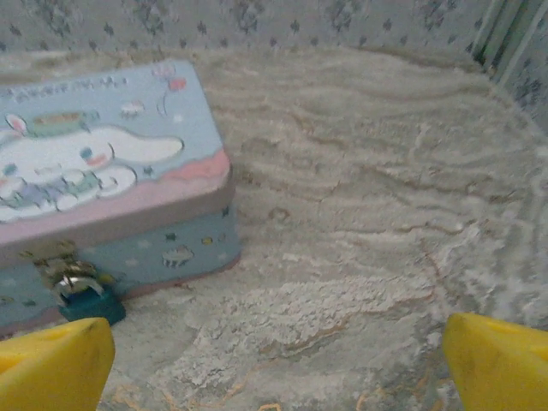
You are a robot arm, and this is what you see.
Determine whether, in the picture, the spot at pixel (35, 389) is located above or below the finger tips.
below
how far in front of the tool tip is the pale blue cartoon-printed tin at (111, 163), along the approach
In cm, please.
roughly 8.6 centimetres
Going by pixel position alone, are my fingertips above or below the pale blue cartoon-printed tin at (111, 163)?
below
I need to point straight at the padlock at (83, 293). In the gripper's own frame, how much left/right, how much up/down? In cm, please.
left by 9.8 centimetres; down by 4.0 centimetres
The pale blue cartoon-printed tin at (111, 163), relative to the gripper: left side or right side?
left
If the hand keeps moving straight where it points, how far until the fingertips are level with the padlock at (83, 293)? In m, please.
roughly 0.064 metres
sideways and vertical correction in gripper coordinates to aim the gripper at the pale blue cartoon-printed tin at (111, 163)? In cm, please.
left by 8.0 centimetres; up by 2.2 centimetres
